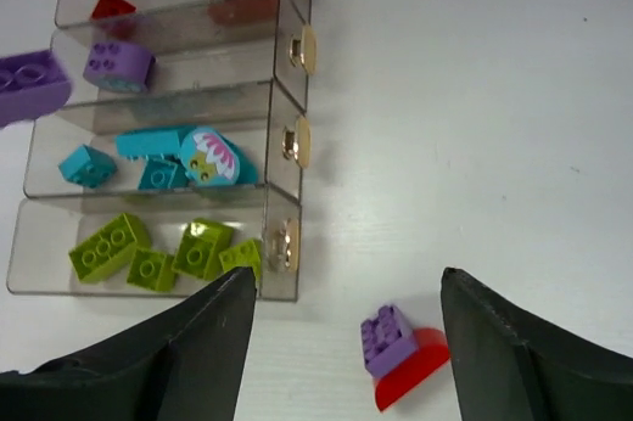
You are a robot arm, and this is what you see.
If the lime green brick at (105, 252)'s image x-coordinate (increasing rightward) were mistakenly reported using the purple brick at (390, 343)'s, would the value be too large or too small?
too large
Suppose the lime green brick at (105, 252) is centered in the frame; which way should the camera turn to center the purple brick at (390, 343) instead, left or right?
right
